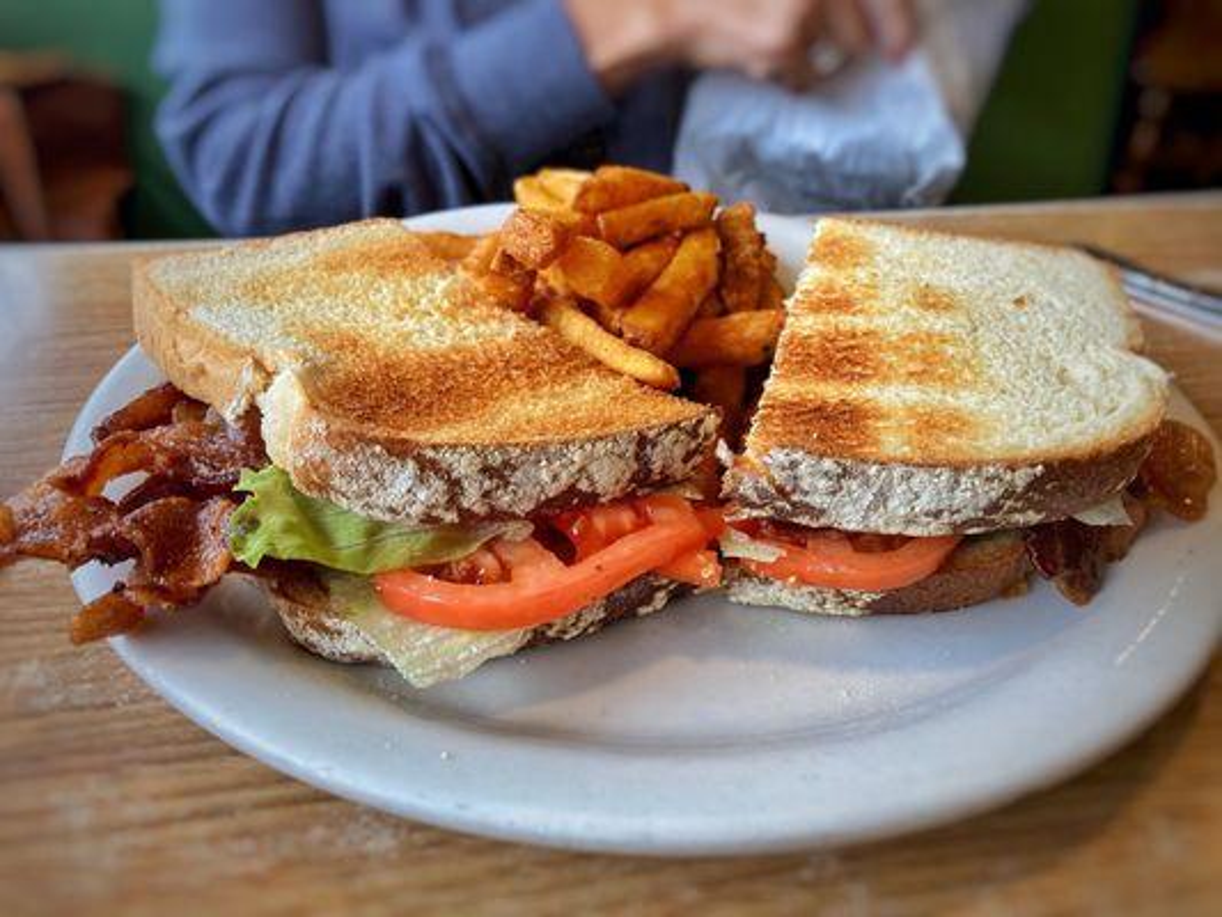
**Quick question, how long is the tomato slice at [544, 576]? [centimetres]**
6.5

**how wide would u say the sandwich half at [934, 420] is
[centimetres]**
8.5

